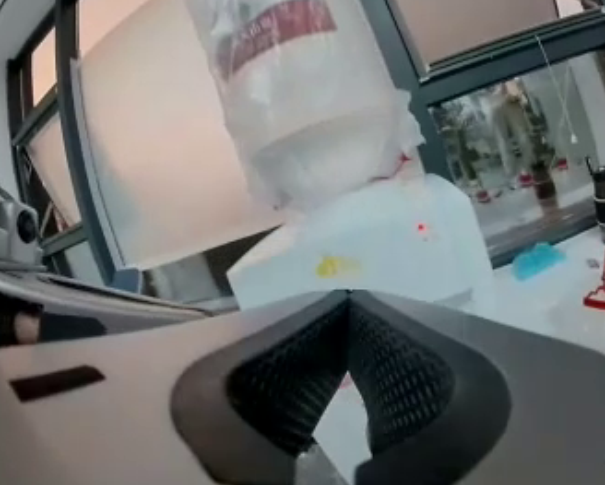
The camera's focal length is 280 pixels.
<question>Check if point (x=113, y=133) is closer to camera than point (x=550, y=305). Reply YES or NO.</question>
<answer>NO.</answer>
<question>Check if point (x=216, y=214) is closer to camera than point (x=294, y=284). Reply YES or NO.</question>
<answer>NO.</answer>
<question>Check if point (x=157, y=144) is closer to camera than point (x=297, y=80). Reply YES or NO.</question>
<answer>NO.</answer>
<question>Quick one: depth of point (x=506, y=218)? [cm] Leave out the unit.</question>
<answer>97.8</answer>
